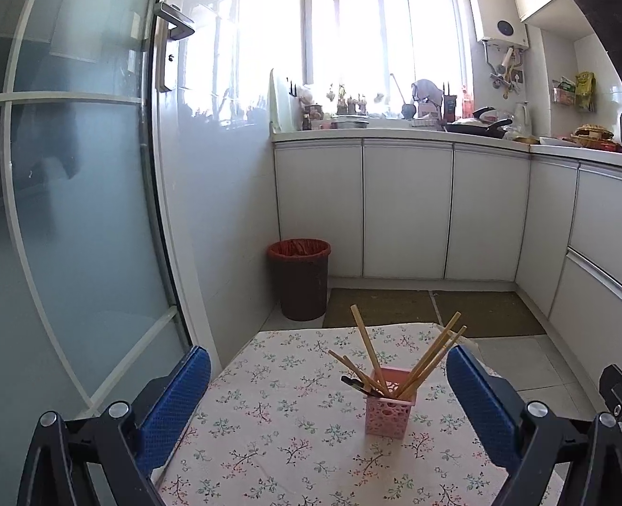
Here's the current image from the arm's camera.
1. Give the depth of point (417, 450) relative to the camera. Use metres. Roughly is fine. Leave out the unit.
0.36
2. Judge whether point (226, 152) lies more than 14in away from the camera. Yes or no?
Yes.
